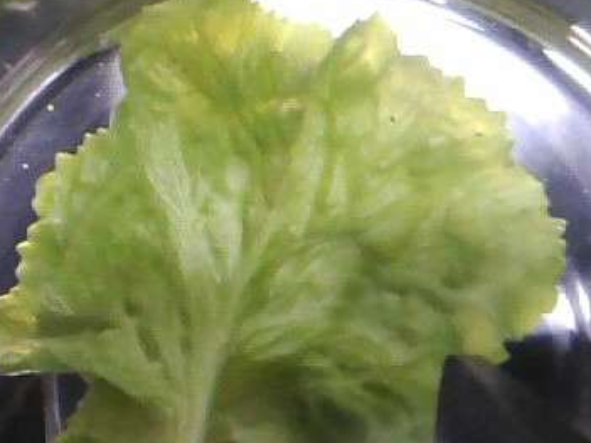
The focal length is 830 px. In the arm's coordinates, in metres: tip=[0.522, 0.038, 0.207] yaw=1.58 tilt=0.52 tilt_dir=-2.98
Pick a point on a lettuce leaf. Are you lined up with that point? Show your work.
Lettuce leaf: at (273, 229)
Where the gripper would land: (241, 410)
Error right in the picture: about 0.005 m
Error up in the picture: about 0.028 m
Picture right, in the arm's axes = (cos(yaw), sin(yaw)) = (cos(1.58), sin(1.58)) = (-0.009, 1.000)
Picture up, in the arm's axes = (-sin(yaw), cos(yaw)) = (-1.000, -0.009)
Move = error right * picture right + error up * picture up = 0.005 * (-0.009, 1.000) + 0.028 * (-1.000, -0.009) = (-0.028, 0.005) m
Target = tip + move = (0.522, 0.038) + (-0.028, 0.005) = (0.494, 0.043) m
Length of the move = sqrt((-0.028)^2 + 0.005^2) = 0.028 m
Lined up (within 0.02 m)? 0.028 >= 0.02, so no
